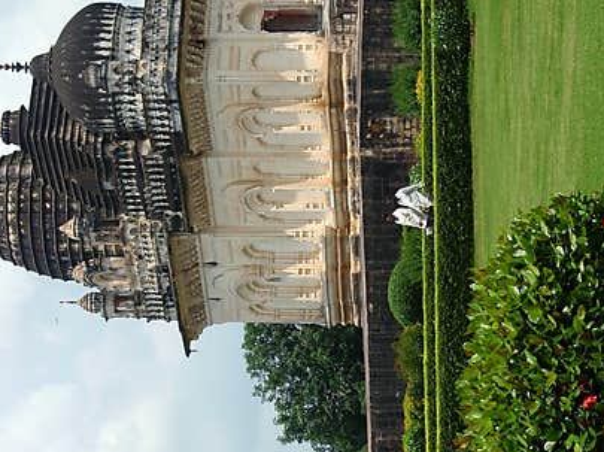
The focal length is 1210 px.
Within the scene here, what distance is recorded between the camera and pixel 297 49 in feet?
123

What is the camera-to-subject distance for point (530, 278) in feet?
39.2

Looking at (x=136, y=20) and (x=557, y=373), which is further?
(x=136, y=20)

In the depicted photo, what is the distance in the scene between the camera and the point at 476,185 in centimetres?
2980

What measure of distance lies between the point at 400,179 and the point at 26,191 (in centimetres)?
1387

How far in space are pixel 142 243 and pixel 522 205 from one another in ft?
52.9

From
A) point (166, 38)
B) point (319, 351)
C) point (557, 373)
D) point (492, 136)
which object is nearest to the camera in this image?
point (557, 373)

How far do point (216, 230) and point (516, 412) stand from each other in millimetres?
27846

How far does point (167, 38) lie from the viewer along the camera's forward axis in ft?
121

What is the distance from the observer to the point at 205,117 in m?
37.6

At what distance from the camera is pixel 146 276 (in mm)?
38021

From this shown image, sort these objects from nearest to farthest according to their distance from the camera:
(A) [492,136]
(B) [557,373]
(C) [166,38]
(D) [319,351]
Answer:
(B) [557,373] < (A) [492,136] < (C) [166,38] < (D) [319,351]

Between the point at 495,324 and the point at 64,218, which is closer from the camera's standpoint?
the point at 495,324

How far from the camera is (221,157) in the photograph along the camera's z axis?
38.2m

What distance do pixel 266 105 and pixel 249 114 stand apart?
583 millimetres

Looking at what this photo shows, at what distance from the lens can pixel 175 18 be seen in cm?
3689

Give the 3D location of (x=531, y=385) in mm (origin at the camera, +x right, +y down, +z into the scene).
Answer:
(2233, 1550, 11631)

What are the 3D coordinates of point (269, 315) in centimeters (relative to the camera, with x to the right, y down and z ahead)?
(-109, 298, 4016)

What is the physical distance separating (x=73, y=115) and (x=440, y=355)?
1497 centimetres

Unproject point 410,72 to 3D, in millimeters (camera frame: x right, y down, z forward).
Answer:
(3117, -4381, 34813)

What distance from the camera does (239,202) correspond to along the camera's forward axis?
3884 cm

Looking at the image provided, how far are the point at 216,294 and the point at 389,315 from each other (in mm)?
6304
